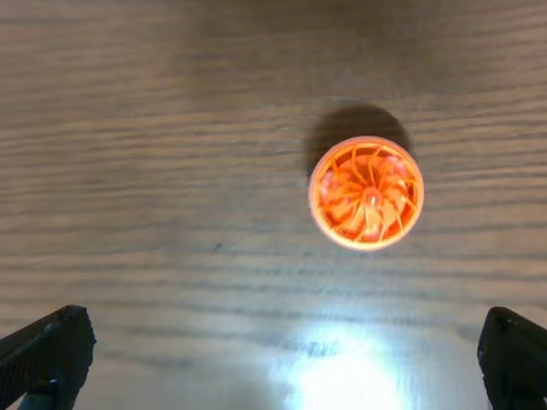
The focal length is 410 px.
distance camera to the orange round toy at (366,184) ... 18.6 cm
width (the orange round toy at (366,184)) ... 5.2 cm
